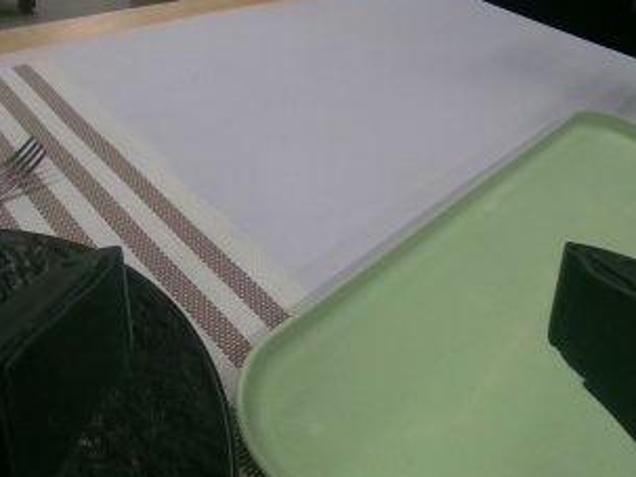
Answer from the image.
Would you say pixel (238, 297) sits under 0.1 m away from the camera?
no
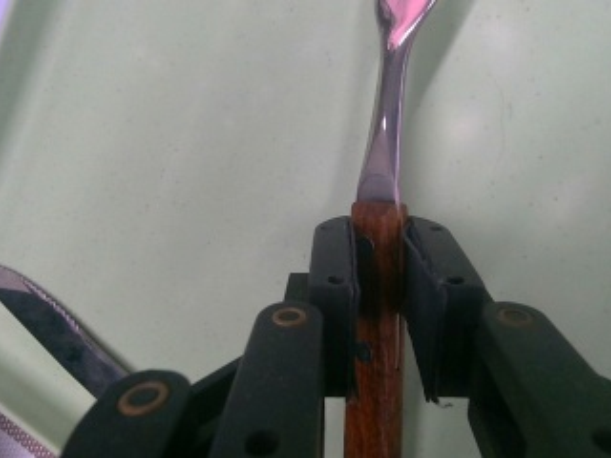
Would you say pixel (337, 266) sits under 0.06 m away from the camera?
no
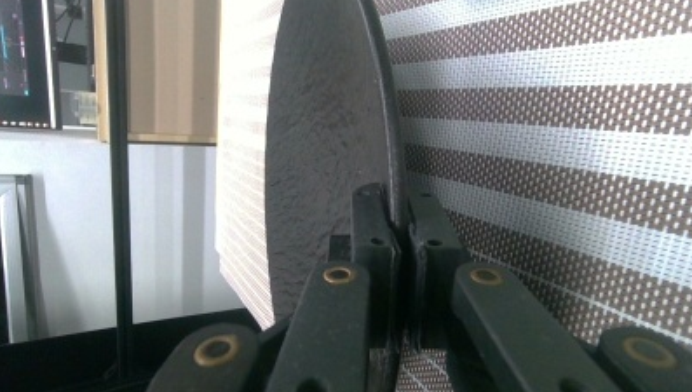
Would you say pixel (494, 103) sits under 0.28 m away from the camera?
yes
